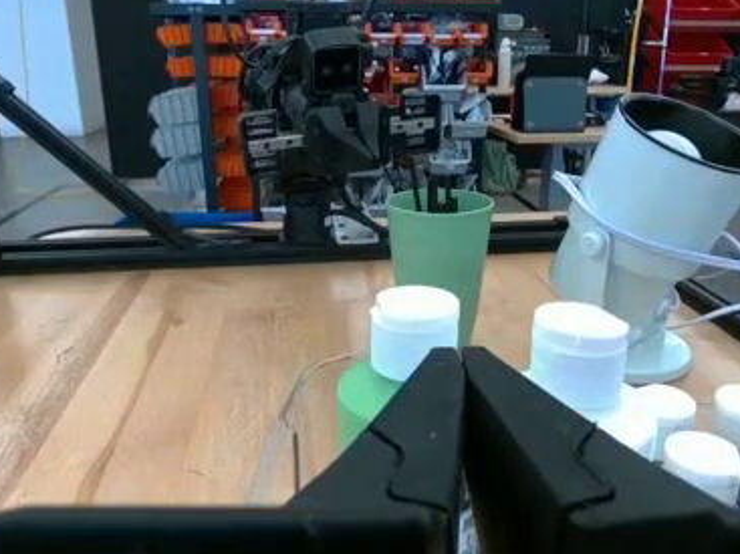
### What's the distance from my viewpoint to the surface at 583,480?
6.2cm or so.

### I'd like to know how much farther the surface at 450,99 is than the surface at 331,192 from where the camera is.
The surface at 450,99 is farther by 150.4cm.

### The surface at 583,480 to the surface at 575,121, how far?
They're about 238.3cm apart.

